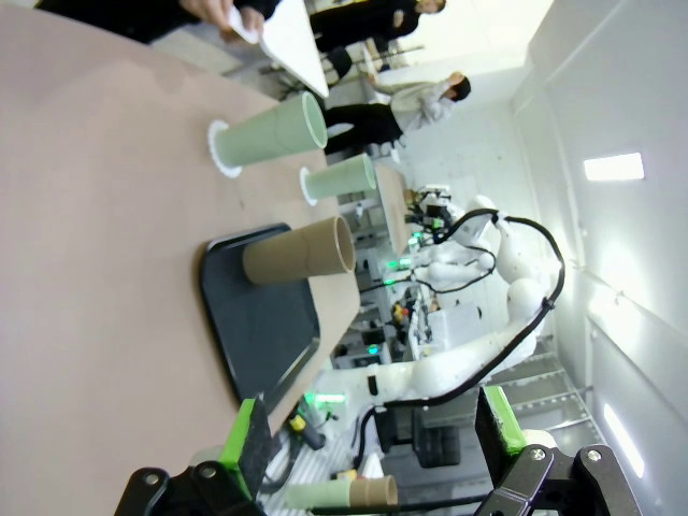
How far is the brown cup @ [298, 255] from where the picture was taken in feet?
Answer: 1.8
Determine whether the point at [210, 53] is located at a distance greater than 3 feet from the camera.
Answer: Yes.
Please report the distance between the lens and the point at [646, 347]. Report lengths in feet.
Answer: 8.3
What depth would a depth sensor at the camera report for the point at [160, 455] in feet?
Answer: 1.1
